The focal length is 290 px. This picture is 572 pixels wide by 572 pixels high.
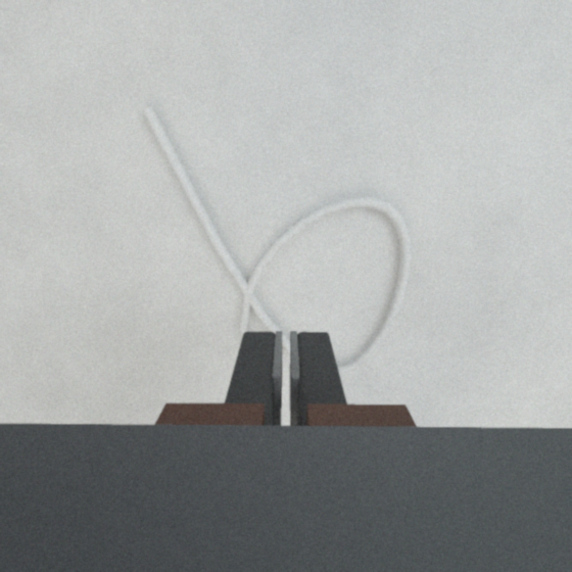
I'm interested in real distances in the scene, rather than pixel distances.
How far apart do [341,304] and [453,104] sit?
141mm

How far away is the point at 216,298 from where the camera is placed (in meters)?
0.219

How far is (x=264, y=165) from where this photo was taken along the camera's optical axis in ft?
0.605

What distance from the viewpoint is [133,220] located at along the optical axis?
0.200 metres

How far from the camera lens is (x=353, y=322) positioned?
0.725 feet

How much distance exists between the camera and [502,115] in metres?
0.169

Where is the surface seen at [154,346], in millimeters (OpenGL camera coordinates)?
(-108, -50, -237)

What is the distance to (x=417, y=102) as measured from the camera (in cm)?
16.8

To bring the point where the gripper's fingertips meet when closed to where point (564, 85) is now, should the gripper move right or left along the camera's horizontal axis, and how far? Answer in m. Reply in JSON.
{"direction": "right", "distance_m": 0.157}

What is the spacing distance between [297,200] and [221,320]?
0.354 feet

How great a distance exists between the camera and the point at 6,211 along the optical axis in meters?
0.202

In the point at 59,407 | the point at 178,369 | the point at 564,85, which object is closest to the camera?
the point at 564,85

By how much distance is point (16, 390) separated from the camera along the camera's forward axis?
0.855 ft

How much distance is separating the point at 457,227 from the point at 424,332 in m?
0.081

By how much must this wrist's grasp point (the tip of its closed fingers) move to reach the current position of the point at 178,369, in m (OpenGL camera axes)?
(-0.092, -0.044, -0.138)

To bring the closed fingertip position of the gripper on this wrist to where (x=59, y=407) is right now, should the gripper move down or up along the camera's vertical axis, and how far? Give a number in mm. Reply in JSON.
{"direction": "down", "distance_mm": 85}

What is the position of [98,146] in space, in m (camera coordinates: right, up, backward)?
(-0.120, 0.090, -0.185)

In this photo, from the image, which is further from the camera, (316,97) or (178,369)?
(178,369)

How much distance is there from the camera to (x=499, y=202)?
18.6cm

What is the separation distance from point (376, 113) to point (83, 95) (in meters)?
0.178

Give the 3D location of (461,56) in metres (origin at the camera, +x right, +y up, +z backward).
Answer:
(0.098, 0.128, -0.160)

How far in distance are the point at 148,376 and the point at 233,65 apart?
0.781 ft

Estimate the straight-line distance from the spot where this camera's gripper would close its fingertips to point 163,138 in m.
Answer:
0.155

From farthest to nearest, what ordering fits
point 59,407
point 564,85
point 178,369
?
point 59,407 > point 178,369 > point 564,85

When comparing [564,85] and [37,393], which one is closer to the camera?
[564,85]

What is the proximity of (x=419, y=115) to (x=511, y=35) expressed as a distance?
0.057 meters
